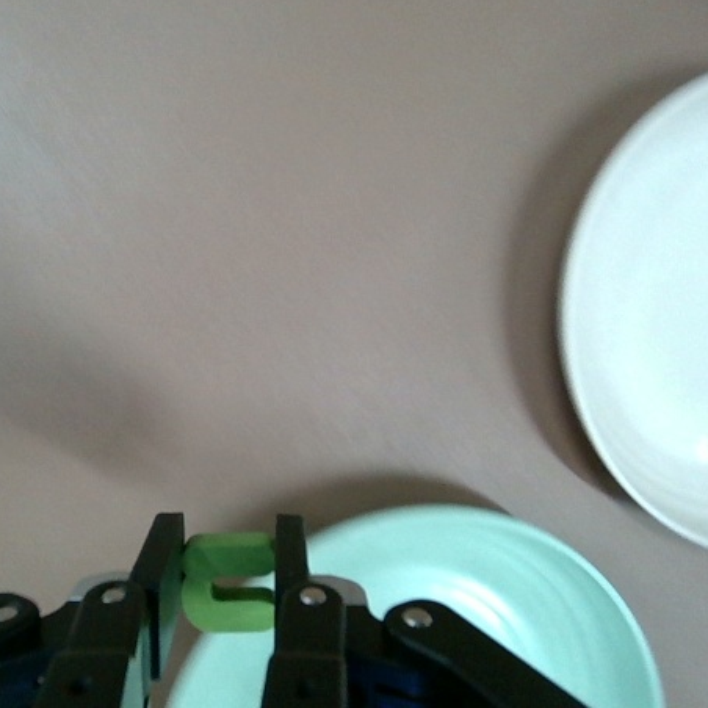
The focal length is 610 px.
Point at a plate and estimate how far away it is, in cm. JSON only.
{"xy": [660, 325], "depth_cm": 25.9}
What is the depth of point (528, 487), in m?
0.26
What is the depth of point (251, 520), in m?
0.24
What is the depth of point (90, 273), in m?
0.23
